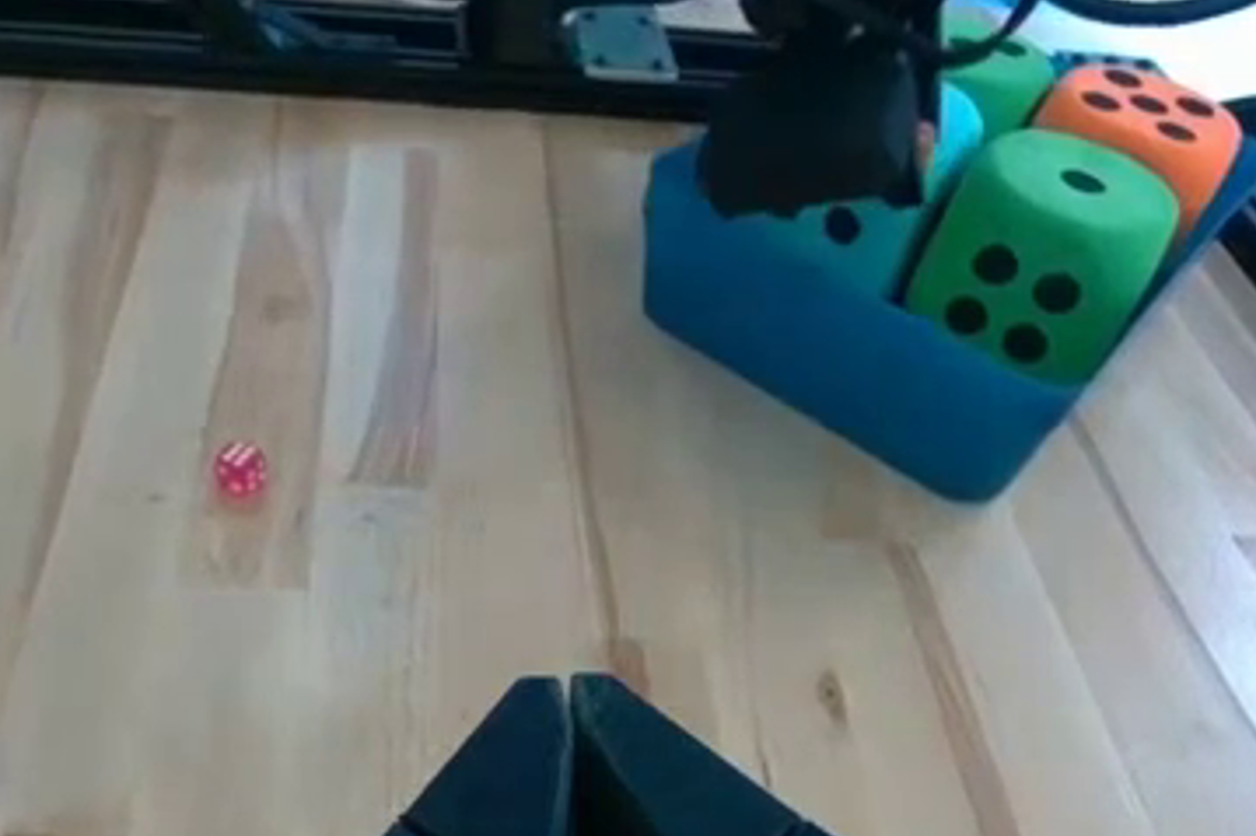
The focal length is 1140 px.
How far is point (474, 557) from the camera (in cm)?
39.5
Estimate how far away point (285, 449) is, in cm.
42.2
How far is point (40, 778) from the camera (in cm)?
32.4
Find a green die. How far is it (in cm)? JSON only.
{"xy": [1040, 257], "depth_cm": 43.1}
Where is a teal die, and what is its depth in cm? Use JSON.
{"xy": [855, 236], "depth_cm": 47.8}
